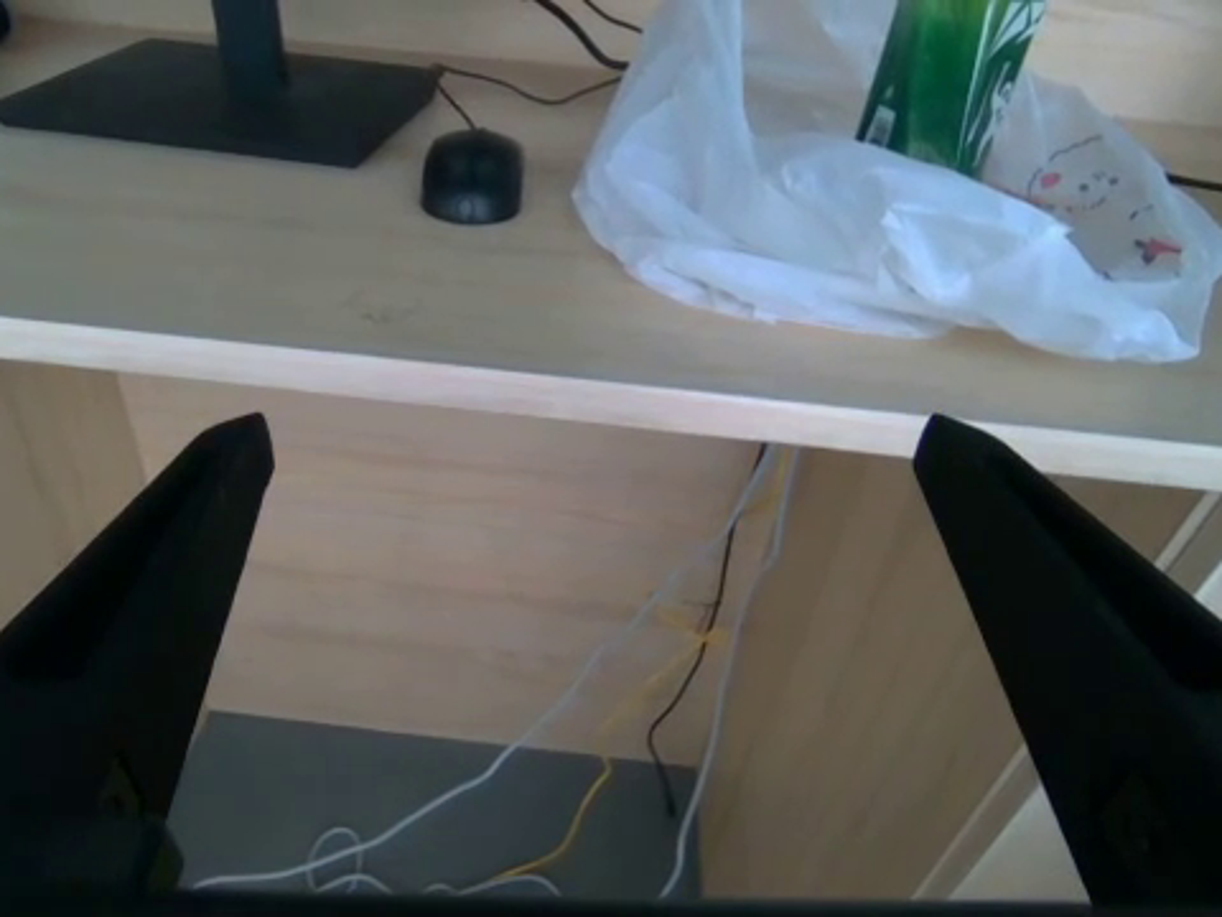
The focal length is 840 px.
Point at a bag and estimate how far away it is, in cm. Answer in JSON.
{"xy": [843, 217], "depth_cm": 29.9}
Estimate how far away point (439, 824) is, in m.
1.093
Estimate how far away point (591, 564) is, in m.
0.960
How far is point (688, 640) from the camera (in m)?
0.996
